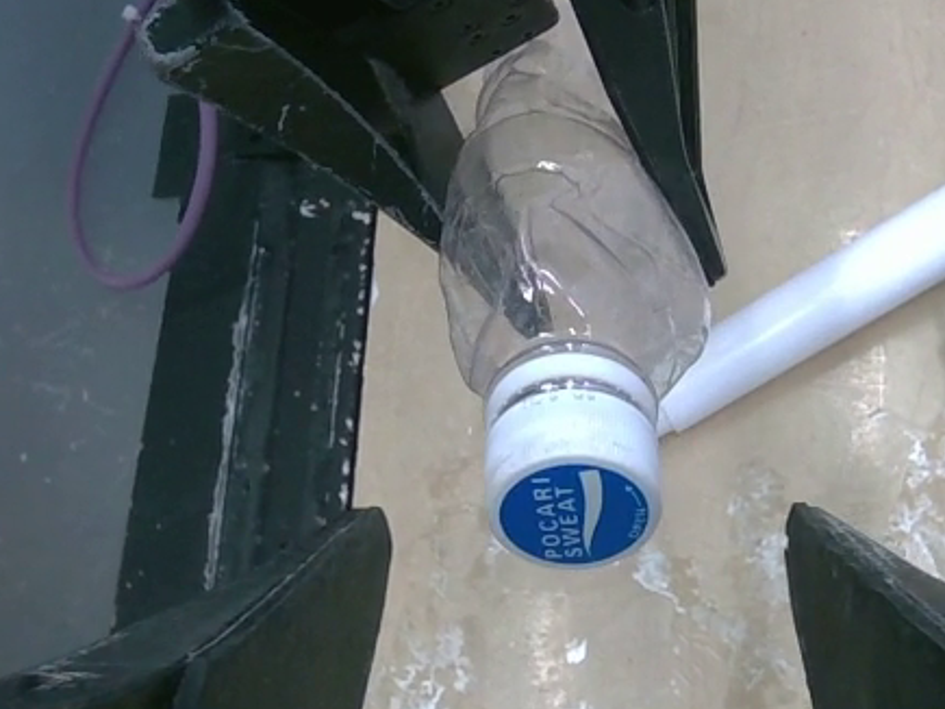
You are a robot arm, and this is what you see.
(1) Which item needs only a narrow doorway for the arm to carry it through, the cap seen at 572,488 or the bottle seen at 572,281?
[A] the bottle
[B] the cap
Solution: B
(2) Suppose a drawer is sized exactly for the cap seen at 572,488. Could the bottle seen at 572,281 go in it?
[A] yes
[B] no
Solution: B
